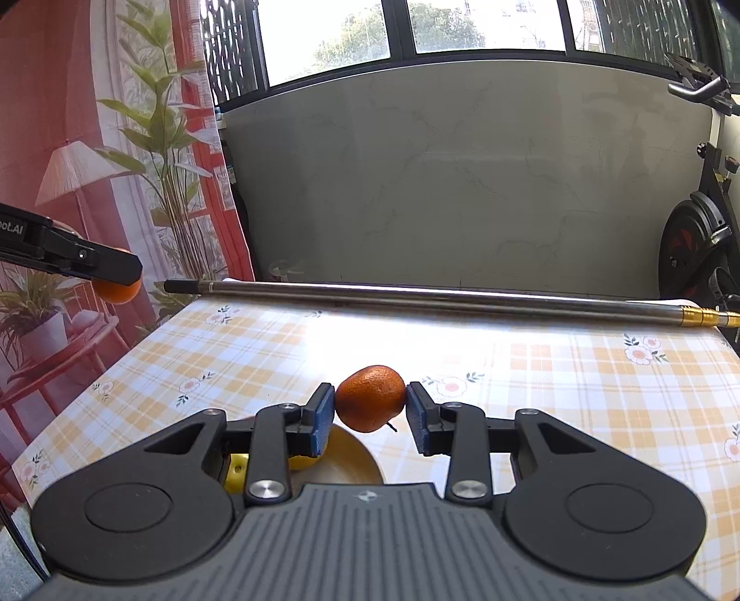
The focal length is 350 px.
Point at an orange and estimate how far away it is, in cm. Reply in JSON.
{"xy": [371, 397], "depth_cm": 13.0}
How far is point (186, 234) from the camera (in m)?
0.86
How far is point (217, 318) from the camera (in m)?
0.53
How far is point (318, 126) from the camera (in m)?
1.34
